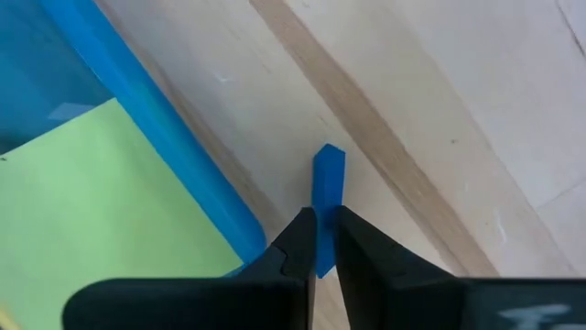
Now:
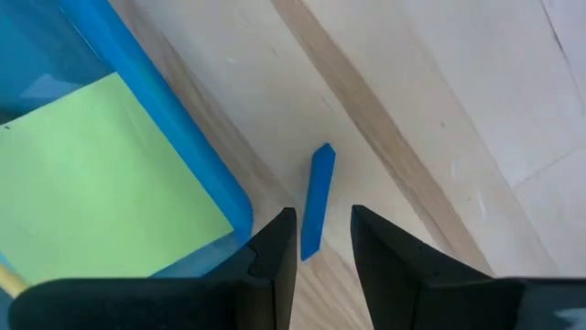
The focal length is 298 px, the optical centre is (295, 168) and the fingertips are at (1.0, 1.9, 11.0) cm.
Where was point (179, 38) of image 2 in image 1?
[168, 58]
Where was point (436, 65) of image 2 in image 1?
[443, 77]
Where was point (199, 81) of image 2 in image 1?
[189, 101]
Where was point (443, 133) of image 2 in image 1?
[455, 151]
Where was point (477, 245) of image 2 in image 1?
[498, 272]
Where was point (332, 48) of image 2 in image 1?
[328, 61]
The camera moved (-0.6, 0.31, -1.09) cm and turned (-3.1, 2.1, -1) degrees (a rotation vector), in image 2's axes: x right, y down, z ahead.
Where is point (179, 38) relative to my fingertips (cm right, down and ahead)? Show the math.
In image 1: (168, 58)
Lens distortion: small
Corrected for the turn = (168, 58) rotated by (3.1, -2.1, 1) degrees = (154, 35)
Disparity in x = 154 - 179 = -25 px
Pixels from centre = 154 - 295 = -141 px
Depth = (focal length × move right - pixels from centre × move ahead) / disparity = (298 × (-0.6) - (-141) × (-1.09)) / (-25) = (-178.8 - 153.69) / (-25) = -332.49 / (-25) = 13.3 cm
Right of the camera = (x - centre x) × depth / focal length = (179 - 295) × 13.3 / 298 = -5.2 cm
Down from the camera = (y - centre y) × depth / focal length = (38 - 168) × 13.3 / 298 = -5.8 cm
From the fingertips = (right, down, depth) - fingertips = (-5.2, -5.8, 13.3) - (1.0, 1.9, 11.0) = (-6.2, -7.7, 2.3) cm
Is that point where the fingertips would close? no
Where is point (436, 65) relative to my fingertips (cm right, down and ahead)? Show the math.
In image 1: (443, 77)
Lens distortion: small
Corrected for the turn = (443, 77) rotated by (3.1, -2.1, 1) degrees = (434, 63)
Disparity in x = 434 - 436 = -2 px, too small to triangulate
Depth by eye ≈ 12.5 cm
Right of the camera = (x - centre x) × depth / focal length = (436 - 295) × 12.5 / 298 = 5.9 cm
Down from the camera = (y - centre y) × depth / focal length = (65 - 168) × 12.5 / 298 = -4.3 cm
From the fingertips = (right, down, depth) - fingertips = (5.9, -4.3, 12.5) - (1.0, 1.9, 11.0) = (4.9, -6.2, 1.5) cm
Is that point where the fingertips would close? no
